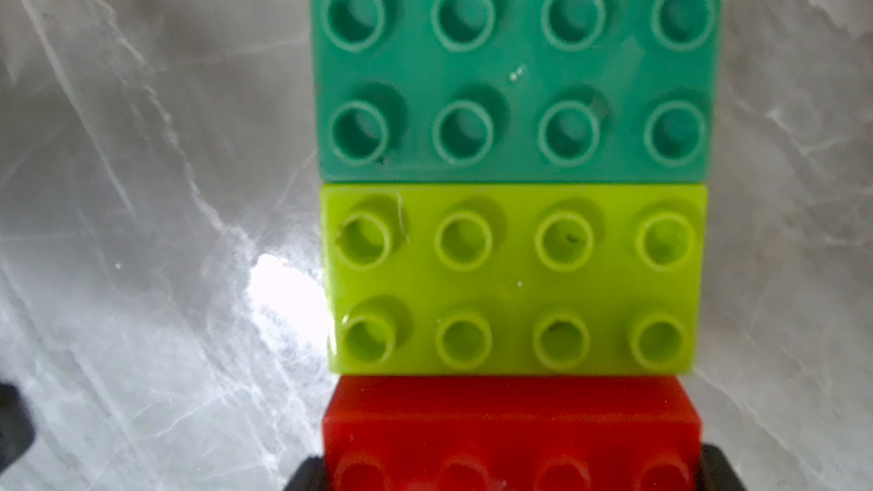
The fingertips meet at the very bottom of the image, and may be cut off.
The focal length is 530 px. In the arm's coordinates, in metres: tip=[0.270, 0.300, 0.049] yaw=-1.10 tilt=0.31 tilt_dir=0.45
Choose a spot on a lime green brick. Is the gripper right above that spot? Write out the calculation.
Lime green brick: at (510, 280)
Going straight down, the gripper lands at: (475, 489)
Offset right in the picture ≈ 0.006 m
Offset up in the picture ≈ 0.038 m
Picture right, in the arm's axes = (cos(yaw), sin(yaw)) = (cos(-1.10), sin(-1.10)) = (0.454, -0.891)
Picture up, in the arm's axes = (-sin(yaw), cos(yaw)) = (0.891, 0.454)
Move = offset right · picture right + offset up · picture up = 0.006 · (0.454, -0.891) + 0.038 · (0.891, 0.454) = (0.037, 0.012) m
Goal = tip + move = (0.270, 0.300) + (0.037, 0.012) = (0.307, 0.312) m
Distance to move = √(0.037² + 0.012²) = 0.039 m
Lined up (within 0.02 m)? 0.039 ≥ 0.02, so no
